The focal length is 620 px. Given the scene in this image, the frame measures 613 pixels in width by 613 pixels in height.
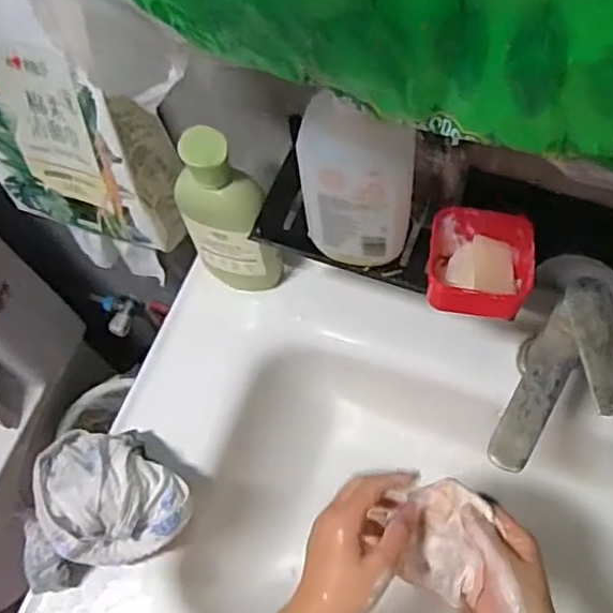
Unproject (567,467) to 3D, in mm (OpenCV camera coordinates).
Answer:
(311, 192, 686)

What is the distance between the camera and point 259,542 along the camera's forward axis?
2.230 feet

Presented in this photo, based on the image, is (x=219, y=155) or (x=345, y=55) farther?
(x=219, y=155)

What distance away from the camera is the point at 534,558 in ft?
1.416

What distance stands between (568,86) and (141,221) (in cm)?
53.5

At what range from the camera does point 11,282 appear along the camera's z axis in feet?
3.342

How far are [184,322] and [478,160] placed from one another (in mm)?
367

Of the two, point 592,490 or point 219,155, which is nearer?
point 219,155

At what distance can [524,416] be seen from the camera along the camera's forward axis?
1.655 ft

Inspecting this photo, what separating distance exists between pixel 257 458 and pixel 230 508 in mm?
65

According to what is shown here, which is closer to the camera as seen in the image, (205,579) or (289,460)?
(205,579)

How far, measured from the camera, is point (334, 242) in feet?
1.773

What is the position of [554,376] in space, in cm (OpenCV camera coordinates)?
(21.7, 6.2, 51.4)

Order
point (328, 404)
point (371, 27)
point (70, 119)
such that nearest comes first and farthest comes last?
point (371, 27)
point (70, 119)
point (328, 404)

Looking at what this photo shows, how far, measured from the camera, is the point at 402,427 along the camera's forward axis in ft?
2.572

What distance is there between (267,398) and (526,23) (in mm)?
543

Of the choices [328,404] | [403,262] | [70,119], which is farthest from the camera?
[328,404]

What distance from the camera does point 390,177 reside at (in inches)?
18.82

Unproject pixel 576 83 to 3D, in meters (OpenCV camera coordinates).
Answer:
(0.105, -0.084, 0.243)

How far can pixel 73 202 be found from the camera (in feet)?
2.466

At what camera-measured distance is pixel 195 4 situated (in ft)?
0.939

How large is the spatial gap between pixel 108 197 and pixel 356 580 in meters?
0.489
